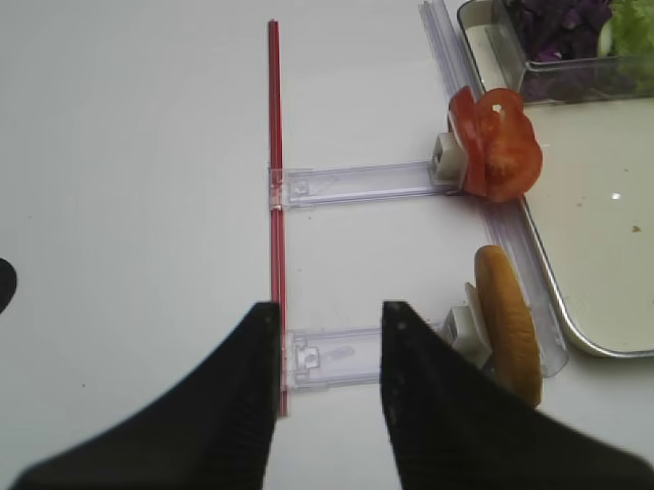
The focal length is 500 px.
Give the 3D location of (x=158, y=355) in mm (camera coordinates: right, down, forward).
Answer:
(-114, 90, 339)

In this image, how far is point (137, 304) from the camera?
360 millimetres

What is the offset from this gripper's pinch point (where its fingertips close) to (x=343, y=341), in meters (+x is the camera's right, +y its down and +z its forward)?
(0.010, 0.053, 0.217)

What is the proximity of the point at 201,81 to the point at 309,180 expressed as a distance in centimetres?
16.3

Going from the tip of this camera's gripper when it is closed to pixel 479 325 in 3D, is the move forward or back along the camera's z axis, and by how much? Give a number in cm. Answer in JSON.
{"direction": "forward", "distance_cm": 16.3}

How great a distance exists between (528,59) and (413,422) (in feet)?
1.312

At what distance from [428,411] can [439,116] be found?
40.1 centimetres

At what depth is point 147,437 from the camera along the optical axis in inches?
2.51

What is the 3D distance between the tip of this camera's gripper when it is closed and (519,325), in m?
0.155

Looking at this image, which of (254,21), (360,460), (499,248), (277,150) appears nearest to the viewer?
(499,248)

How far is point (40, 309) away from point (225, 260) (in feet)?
0.438

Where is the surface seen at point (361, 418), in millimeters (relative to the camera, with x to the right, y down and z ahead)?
(20, 122, 312)

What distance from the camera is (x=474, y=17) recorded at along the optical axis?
1.657ft

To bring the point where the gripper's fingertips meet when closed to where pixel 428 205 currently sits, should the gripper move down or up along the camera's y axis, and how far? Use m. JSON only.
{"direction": "up", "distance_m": 0.041}

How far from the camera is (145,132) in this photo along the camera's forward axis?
45.2cm

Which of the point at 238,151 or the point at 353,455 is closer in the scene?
the point at 353,455

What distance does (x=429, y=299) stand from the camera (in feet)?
1.156

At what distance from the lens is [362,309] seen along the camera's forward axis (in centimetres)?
35.1

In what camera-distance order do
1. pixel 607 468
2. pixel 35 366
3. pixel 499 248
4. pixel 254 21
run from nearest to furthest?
pixel 607 468, pixel 499 248, pixel 35 366, pixel 254 21

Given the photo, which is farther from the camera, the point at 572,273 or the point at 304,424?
the point at 572,273

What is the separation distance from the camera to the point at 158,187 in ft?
1.367

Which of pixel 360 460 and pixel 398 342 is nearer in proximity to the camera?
pixel 398 342

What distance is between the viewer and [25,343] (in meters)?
0.348

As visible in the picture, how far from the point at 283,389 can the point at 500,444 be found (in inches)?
10.94

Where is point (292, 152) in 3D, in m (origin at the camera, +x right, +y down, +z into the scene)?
(-0.031, -0.060, 0.431)

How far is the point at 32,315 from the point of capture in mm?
359

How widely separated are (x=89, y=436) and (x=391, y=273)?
223mm
